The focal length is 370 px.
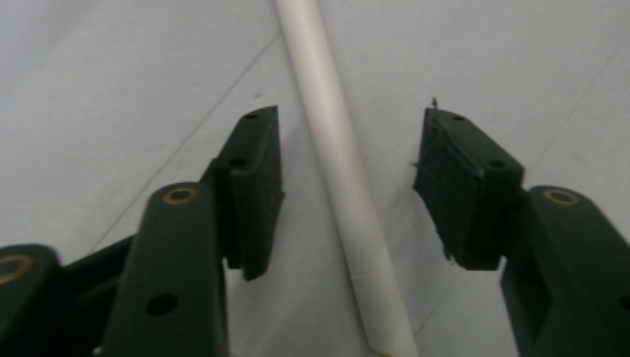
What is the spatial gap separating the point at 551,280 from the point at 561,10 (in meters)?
0.106

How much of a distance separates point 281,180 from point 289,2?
0.187ft

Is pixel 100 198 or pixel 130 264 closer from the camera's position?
pixel 130 264

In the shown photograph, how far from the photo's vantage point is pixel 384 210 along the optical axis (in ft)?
0.372

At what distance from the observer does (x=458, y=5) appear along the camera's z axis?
0.396ft

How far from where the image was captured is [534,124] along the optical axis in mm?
117

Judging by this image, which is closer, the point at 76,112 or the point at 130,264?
the point at 130,264

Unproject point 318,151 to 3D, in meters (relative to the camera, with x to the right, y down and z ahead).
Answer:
(0.001, -0.008, 0.114)

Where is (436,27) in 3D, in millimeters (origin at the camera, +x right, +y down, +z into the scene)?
(41, -50, 120)

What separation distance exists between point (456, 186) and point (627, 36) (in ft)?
0.319

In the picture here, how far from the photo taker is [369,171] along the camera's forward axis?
115mm

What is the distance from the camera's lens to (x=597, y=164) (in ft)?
0.378

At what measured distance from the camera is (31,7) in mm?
120

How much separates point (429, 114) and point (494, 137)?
32 millimetres

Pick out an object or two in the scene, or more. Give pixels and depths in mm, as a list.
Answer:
- pen (340, 173): 110 mm

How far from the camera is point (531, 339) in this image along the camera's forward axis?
0.068 m

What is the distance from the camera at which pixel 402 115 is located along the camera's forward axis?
117 millimetres
